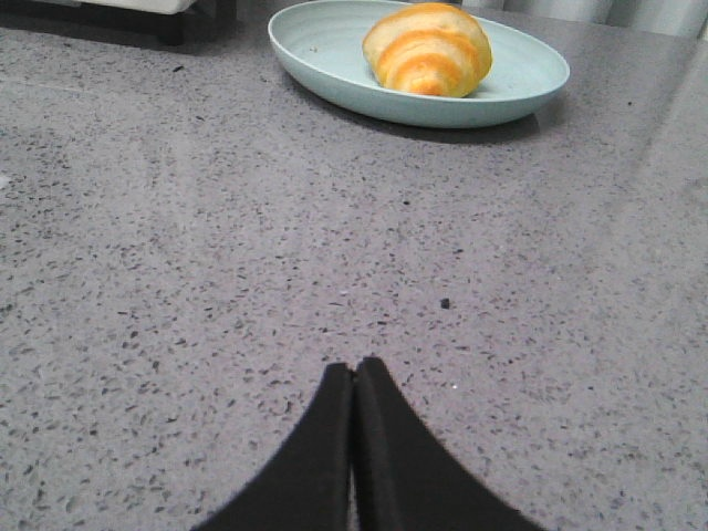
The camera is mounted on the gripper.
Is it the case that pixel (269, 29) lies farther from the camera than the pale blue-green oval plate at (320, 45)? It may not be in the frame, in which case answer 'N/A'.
Nope
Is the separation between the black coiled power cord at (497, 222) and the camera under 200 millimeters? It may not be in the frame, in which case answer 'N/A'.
N/A
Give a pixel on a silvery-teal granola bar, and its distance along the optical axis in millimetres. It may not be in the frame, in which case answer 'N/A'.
N/A
